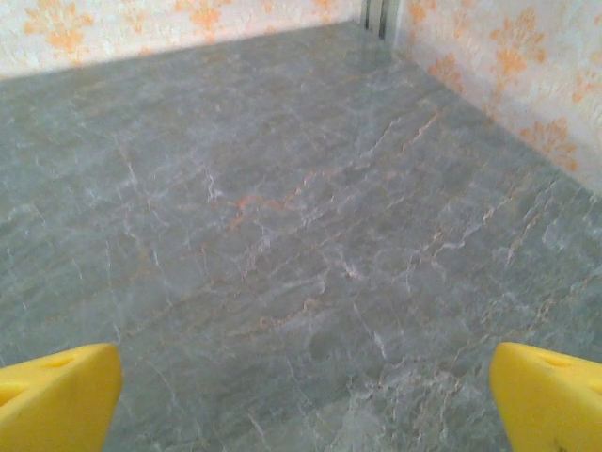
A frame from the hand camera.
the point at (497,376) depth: 9.1 cm
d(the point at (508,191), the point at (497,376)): 17.3 cm
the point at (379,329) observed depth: 17.1 cm
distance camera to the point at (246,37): 41.9 cm
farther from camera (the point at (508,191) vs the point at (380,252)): the point at (508,191)
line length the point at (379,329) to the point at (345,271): 3.5 cm
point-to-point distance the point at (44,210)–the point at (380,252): 20.9 cm
